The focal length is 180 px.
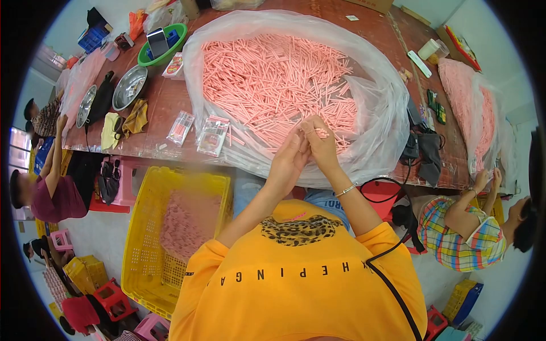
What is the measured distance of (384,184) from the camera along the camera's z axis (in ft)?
2.238

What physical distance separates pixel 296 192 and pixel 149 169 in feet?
2.302

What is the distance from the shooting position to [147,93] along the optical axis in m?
0.473

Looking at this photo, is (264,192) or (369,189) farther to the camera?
(369,189)

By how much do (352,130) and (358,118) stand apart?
39 millimetres

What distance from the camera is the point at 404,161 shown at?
17.47 inches

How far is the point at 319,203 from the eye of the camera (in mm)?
575

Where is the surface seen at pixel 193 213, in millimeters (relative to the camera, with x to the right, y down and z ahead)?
(-398, 200, 748)

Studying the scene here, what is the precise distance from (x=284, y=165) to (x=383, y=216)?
0.629 metres

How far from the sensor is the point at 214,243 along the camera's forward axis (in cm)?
33.8

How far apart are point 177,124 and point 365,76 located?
63.4 centimetres

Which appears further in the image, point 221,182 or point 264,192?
point 221,182

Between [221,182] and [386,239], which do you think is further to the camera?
[221,182]

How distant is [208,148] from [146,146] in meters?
0.251

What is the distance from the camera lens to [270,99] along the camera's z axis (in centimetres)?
45.2

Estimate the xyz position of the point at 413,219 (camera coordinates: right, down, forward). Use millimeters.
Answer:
(705, 247, 672)

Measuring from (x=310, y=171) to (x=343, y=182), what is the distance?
10.1 cm

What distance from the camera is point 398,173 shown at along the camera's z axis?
1.473ft

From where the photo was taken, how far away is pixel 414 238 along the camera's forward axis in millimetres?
660

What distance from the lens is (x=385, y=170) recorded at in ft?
1.297

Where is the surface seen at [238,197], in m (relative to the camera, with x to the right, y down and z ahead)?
(-0.131, 0.087, 0.574)
